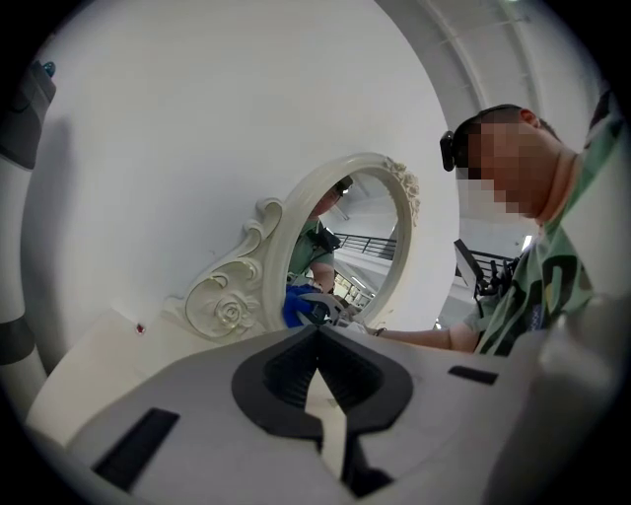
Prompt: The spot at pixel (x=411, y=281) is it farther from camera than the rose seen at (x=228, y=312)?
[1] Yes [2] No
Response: [1]

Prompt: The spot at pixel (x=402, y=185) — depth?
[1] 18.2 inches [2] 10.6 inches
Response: [1]

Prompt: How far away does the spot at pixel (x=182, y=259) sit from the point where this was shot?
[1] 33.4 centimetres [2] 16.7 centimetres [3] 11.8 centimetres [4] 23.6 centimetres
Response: [4]

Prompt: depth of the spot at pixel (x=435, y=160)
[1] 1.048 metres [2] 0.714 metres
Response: [2]

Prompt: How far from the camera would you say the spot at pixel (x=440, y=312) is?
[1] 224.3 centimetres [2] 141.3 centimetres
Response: [2]

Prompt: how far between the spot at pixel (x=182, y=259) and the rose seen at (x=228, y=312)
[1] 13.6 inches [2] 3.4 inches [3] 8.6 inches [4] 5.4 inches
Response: [4]

